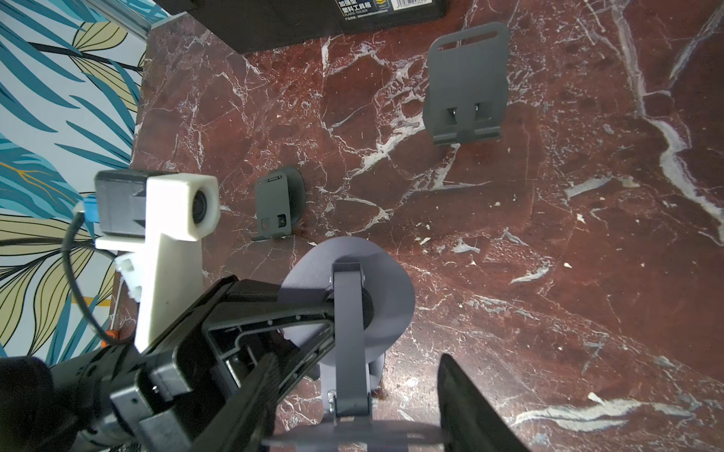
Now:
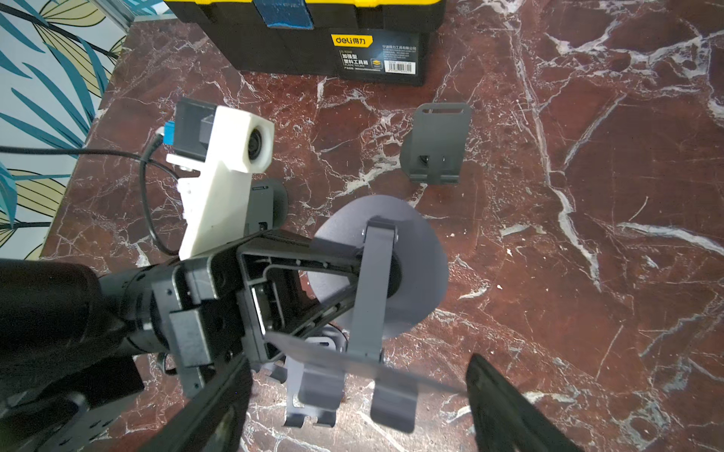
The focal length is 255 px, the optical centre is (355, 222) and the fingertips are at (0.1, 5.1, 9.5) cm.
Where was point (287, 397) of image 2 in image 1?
[323, 392]
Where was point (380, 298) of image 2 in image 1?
[357, 335]
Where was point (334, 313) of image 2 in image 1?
[315, 358]
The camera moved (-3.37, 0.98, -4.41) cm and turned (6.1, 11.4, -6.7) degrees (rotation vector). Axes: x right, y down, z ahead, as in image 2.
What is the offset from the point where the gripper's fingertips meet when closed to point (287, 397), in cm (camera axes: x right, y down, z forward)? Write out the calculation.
Match in image 1: (323, 392)
Lens distortion: small
Corrected for the turn = (323, 392) rotated by (-6.1, -11.4, 6.7) degrees = (240, 437)
Shift in x = 240 − 287 = -47 px
Pixels from centre = 240 − 355 = -115 px
Depth = (focal length × move right − pixels from centre × move ahead) / shift = (255 × (-3.37) − (-115) × (-4.41)) / (-47) = (-859.35 − 507.15) / (-47) = -1366.5 / (-47) = 29.1 cm
Right of the camera ≈ -7.7 cm
Down from the camera ≈ 18.7 cm
From the fingertips = (right, down, depth) − fingertips = (-7.7, 18.7, 29.1) − (0.1, 5.1, 9.5) = (-7.8, 13.6, 19.6) cm
Between the fingers? no
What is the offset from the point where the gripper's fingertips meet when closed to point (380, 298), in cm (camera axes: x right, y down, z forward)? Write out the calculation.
Match in image 1: (357, 335)
Lens distortion: small
Corrected for the turn = (357, 335) rotated by (-6.1, -11.4, 6.7) degrees = (288, 369)
Shift in x = 288 − 380 = -92 px
Pixels from centre = 288 − 355 = -67 px
Depth = (focal length × move right − pixels from centre × move ahead) / shift = (255 × (-3.37) − (-67) × (-4.41)) / (-92) = (-859.35 − 295.47) / (-92) = -1154.82 / (-92) = 12.6 cm
Right of the camera ≈ 1.2 cm
Down from the camera ≈ 3.5 cm
From the fingertips = (right, down, depth) − fingertips = (1.2, 3.5, 12.6) − (0.1, 5.1, 9.5) = (1.1, -1.6, 3.1) cm
Between the fingers? no
